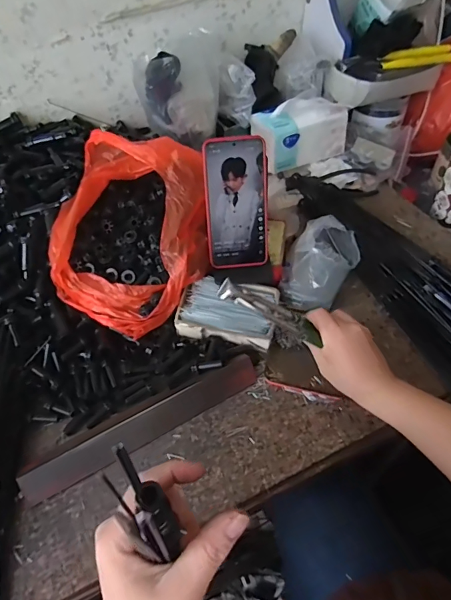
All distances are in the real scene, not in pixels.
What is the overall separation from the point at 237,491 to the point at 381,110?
0.724 m

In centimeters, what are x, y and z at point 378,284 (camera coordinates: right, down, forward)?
(21.7, -2.3, 61.5)

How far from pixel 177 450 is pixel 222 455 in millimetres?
51

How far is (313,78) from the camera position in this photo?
80.1 cm

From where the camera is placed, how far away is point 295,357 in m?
0.550

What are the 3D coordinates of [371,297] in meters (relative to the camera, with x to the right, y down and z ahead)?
(0.206, -0.005, 0.610)

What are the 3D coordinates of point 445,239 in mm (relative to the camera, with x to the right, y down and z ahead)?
(345, -96, 682)

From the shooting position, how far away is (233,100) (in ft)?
2.411

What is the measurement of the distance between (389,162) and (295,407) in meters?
0.498

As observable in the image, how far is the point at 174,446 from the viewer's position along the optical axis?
1.574 ft

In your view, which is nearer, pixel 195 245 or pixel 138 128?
pixel 195 245

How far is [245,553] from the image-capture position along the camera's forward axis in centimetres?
107.9

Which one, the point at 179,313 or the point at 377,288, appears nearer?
the point at 179,313

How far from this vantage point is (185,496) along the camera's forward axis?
1.472 feet

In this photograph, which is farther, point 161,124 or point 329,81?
point 329,81

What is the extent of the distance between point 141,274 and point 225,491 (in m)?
0.280

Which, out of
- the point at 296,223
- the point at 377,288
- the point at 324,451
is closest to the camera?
the point at 324,451

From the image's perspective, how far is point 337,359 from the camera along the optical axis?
45.9 cm

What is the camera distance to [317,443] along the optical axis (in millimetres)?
485

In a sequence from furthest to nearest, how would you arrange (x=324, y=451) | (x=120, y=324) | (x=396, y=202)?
(x=396, y=202) → (x=120, y=324) → (x=324, y=451)

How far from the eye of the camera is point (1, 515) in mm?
420

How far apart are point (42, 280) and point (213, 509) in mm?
364

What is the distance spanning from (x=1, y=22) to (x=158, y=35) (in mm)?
246
